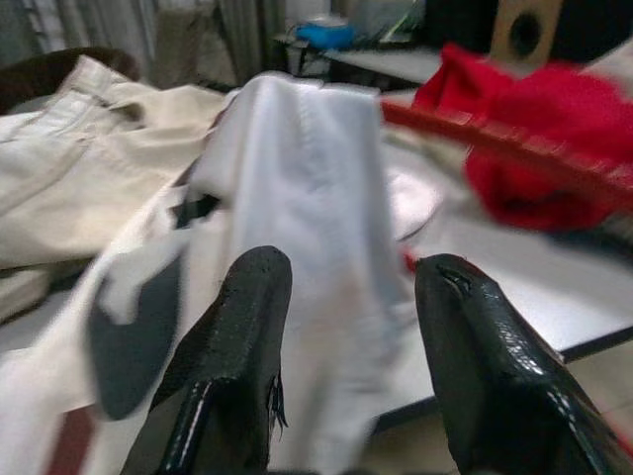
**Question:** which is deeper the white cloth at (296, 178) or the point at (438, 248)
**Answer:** point at (438, 248)

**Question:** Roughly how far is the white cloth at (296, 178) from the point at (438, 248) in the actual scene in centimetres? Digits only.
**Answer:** 24.7

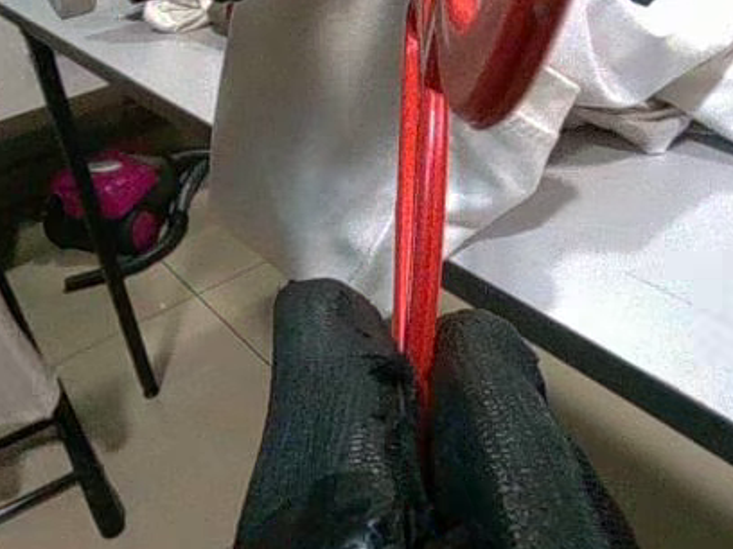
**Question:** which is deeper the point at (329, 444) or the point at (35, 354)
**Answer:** point at (35, 354)

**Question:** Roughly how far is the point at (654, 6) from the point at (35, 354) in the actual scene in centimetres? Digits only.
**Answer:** 87.2

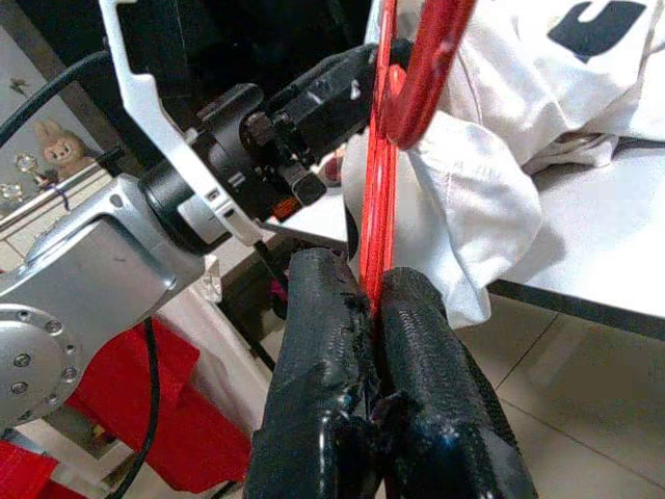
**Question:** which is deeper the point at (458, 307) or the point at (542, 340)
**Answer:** point at (542, 340)

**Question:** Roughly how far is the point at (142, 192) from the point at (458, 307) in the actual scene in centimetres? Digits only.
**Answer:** 18.5

